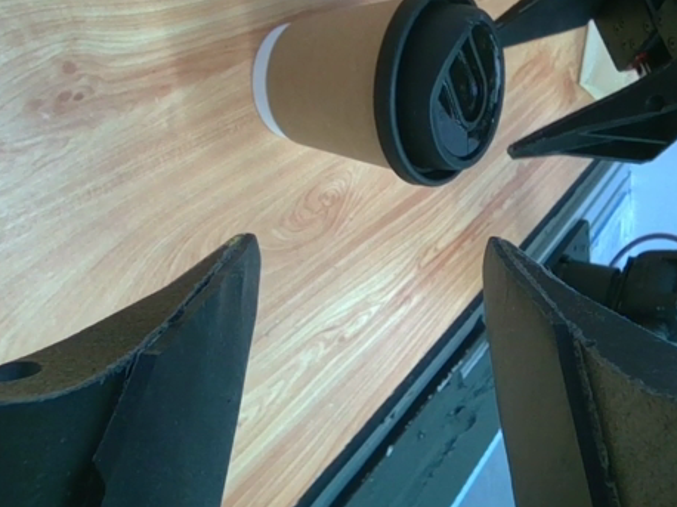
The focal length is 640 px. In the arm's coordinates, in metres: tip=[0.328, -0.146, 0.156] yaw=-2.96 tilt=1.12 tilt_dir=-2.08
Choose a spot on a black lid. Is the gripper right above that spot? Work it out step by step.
Black lid: pixel (441, 62)
Where the gripper would land: (52, 191)
Offset right in the picture ≈ 0.104 m
Offset up in the picture ≈ 0.051 m
Picture right, in the arm's axes = (cos(yaw), sin(yaw)) = (cos(-2.96), sin(-2.96)) = (-0.984, -0.181)
Picture up, in the arm's axes = (-sin(yaw), cos(yaw)) = (0.181, -0.984)
Move = offset right × picture right + offset up × picture up = 0.104 × (-0.984, -0.181) + 0.051 × (0.181, -0.984) = (-0.093, -0.069) m
New position = tip + move = (0.328, -0.146) + (-0.093, -0.069) = (0.235, -0.215) m
Distance to move = √((-0.093)² + (-0.069)²) = 0.116 m
Lined up (within 0.02 m)? 0.116 ≥ 0.02, so no
